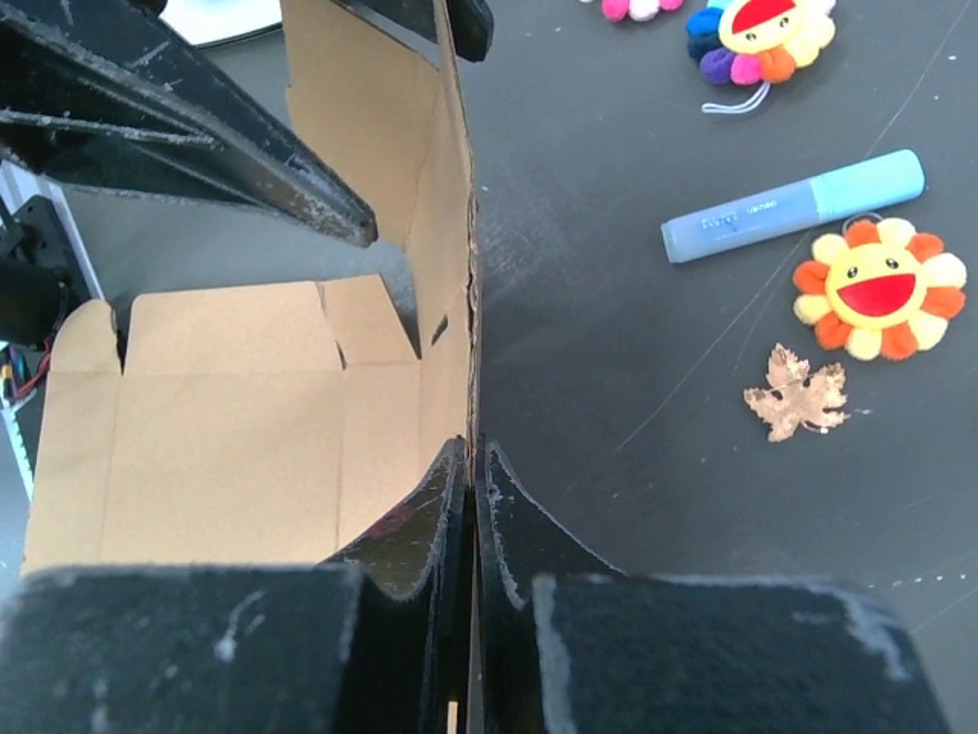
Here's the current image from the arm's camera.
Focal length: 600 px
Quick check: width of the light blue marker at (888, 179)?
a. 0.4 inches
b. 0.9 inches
b
